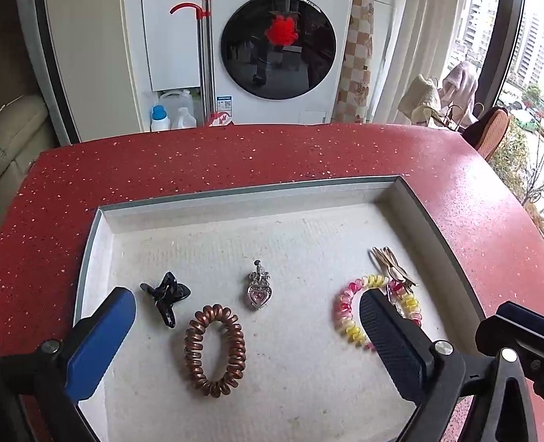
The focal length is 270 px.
(1) Report the point-to-point distance between the spot at pixel x=409, y=28 and the spot at pixel x=268, y=301. Measure in inches.
Solution: 48.7
(2) Report the point-to-point distance between the spot at pixel x=388, y=271 and the spot at pixel x=244, y=376. Measure in inches.
Solution: 5.8
(3) Report the point-to-point distance between the spot at pixel x=33, y=73 and the spot at pixel x=20, y=203. Measure in inches.
Solution: 33.0
(4) Checking: how far is the spot at pixel x=388, y=271 from my camera right now? Measure in inches.
Solution: 8.6
(5) From the camera, how far is the spot at pixel x=33, y=73? Measure in inches.
Solution: 22.8
(6) Depth estimate for the spot at pixel x=20, y=203, please. Measure in inches.
Solution: 9.0
